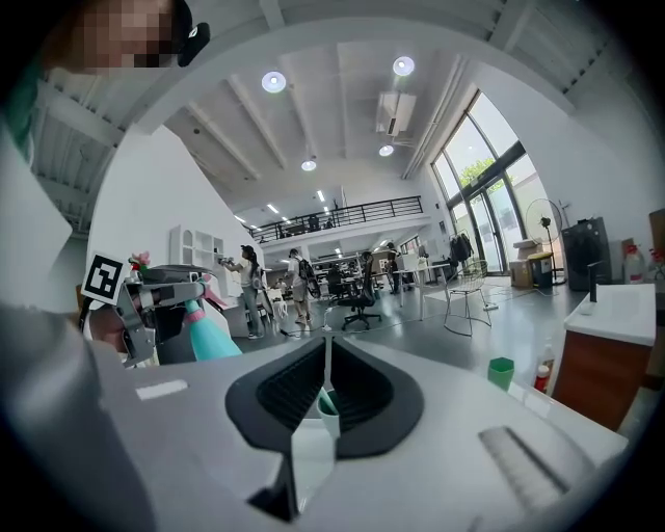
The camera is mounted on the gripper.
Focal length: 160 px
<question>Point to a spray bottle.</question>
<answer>column 203, row 336</answer>
